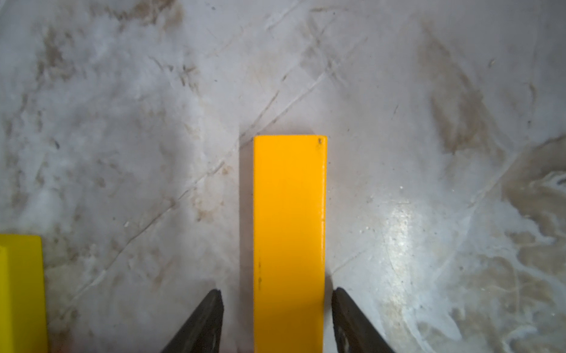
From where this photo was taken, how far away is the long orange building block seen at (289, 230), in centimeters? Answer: 8.1 cm.
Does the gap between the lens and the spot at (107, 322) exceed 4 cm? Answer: yes
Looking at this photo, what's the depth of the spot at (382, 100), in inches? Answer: Maybe 3.7 in.
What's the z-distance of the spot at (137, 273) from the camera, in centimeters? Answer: Depth: 9.7 cm.
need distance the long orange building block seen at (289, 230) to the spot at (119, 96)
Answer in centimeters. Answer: Around 9.8 cm.
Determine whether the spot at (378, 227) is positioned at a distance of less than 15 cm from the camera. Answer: yes
